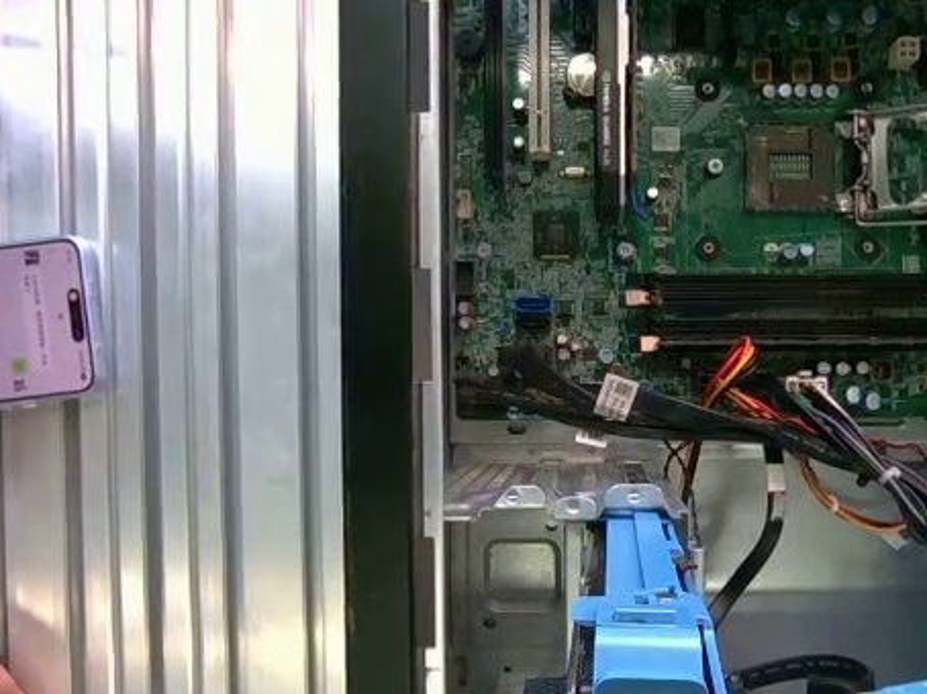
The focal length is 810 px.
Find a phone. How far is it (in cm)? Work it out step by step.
Location: (19, 339)
Edge pixels: (9, 245), (21, 402)
Apparent size = √((21 - 9)² + (402 - 245)²) = 157 px
Actual size ≈ 7.6 cm
Depth = focal length · actual size / apparent size = 810 · 7.6 / 157 = 39.2 cm
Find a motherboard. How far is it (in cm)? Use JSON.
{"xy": [666, 88], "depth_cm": 37.8}
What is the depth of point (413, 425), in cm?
22.5
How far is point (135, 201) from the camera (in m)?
0.39
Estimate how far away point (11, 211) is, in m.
0.39
